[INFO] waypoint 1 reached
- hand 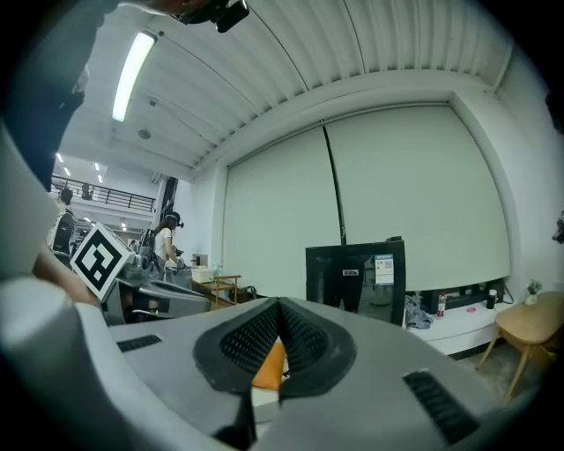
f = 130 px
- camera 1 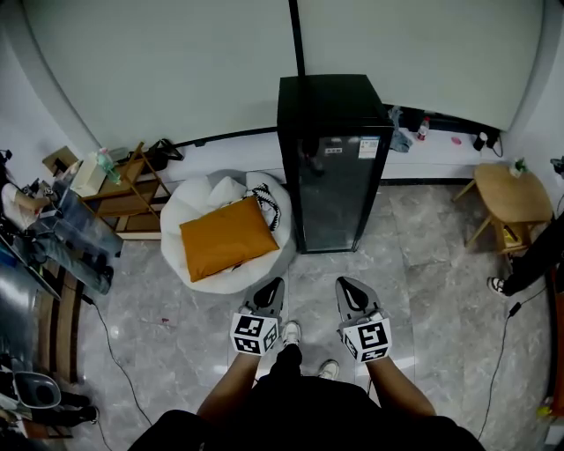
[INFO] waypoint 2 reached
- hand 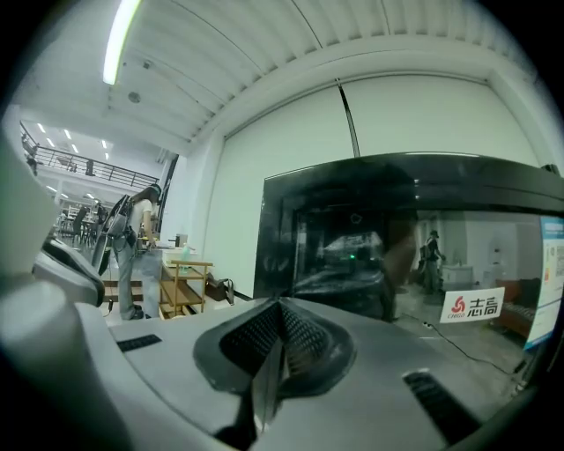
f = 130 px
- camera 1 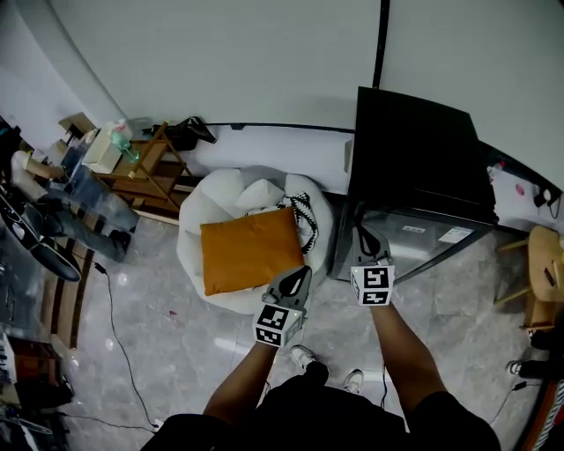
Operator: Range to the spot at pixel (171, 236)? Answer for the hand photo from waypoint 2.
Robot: I'd say 6.3 feet.
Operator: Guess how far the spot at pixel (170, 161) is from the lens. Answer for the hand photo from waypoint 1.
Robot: Approximately 6.7 feet.
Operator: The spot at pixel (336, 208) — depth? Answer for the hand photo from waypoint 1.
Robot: Looks like 3.9 feet.
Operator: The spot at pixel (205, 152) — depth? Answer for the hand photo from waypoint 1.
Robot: It's roughly 6.8 feet from the lens.
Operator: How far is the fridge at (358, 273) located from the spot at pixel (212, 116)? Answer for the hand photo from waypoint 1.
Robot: I'd say 7.7 feet.
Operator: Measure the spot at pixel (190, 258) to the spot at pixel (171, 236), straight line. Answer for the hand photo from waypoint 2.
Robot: 4.4 feet
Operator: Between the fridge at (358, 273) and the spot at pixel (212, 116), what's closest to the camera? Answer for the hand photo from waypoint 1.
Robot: The fridge at (358, 273), it seems.
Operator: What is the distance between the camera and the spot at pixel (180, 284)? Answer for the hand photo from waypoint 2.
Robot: That's 3.7 feet.
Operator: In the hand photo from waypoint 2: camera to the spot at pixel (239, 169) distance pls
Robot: The depth is 4.5 feet.
